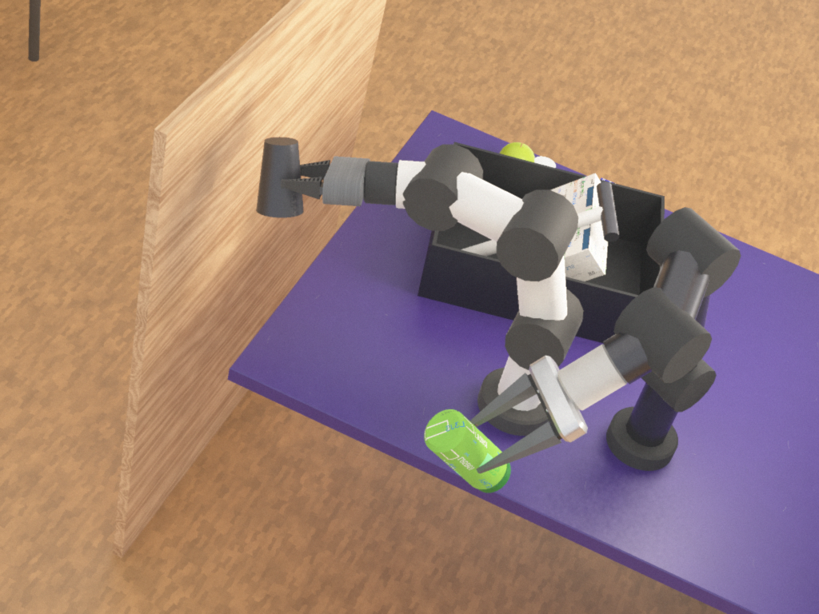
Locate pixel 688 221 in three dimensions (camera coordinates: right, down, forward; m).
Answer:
(0.375, -0.116, 1.898)

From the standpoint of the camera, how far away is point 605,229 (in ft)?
7.826

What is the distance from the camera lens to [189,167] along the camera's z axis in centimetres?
211.6

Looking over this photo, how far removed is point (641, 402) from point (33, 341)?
1410 millimetres

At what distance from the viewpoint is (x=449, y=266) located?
238.5cm

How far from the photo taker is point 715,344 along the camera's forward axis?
2.506 metres

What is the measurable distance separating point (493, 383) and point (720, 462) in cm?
39.5

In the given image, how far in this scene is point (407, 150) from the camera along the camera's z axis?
273.2 centimetres

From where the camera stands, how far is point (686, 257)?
187.2 centimetres

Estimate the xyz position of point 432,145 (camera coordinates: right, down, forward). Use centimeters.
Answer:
(4.5, -31.7, 276.1)

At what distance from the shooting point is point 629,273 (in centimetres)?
259.5

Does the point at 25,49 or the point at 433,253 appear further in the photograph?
the point at 25,49

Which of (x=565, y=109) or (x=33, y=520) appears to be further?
(x=565, y=109)

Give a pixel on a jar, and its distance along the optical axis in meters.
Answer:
(465, 450), 1.840 meters

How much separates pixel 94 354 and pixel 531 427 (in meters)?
1.163

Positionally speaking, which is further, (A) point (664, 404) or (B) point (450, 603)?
(B) point (450, 603)

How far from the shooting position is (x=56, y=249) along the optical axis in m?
3.213

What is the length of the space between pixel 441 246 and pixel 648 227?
18.97 inches
